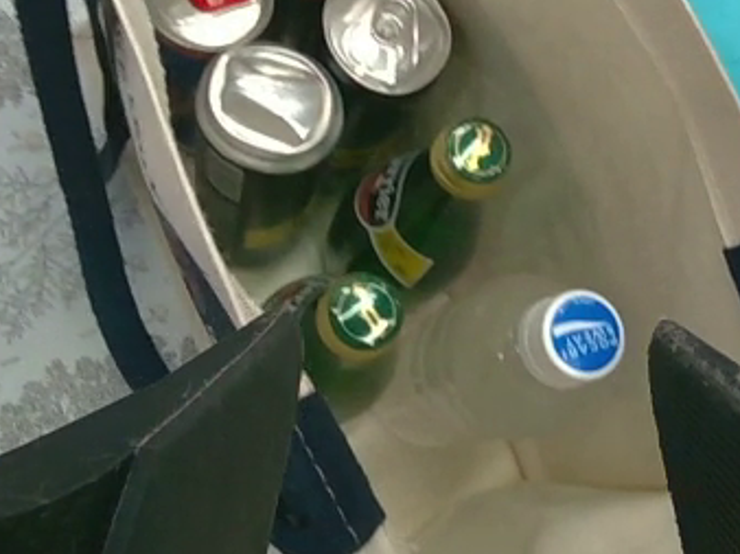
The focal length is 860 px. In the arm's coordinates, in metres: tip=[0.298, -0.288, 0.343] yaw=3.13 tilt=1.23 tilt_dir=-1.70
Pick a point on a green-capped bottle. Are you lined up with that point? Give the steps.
Green-capped bottle: pixel (408, 226)
Where the gripper would land if lowered straight down: (276, 457)
Offset right in the picture: about 0.032 m
Offset up in the picture: about 0.084 m
Picture right, in the arm's axes = (cos(yaw), sin(yaw)) = (cos(3.13), sin(3.13)) = (-1.000, 0.012)
Picture up, in the arm's axes = (-sin(yaw), cos(yaw)) = (-0.012, -1.000)
Move = offset right * picture right + offset up * picture up = 0.032 * (-1.000, 0.012) + 0.084 * (-0.012, -1.000) = (-0.033, -0.084) m
Goal = tip + move = (0.298, -0.288) + (-0.033, -0.084) = (0.265, -0.372) m
Distance to move = sqrt((-0.033)^2 + (-0.084)^2) = 0.090 m
Lined up (within 0.02 m)? 0.090 >= 0.02, so no
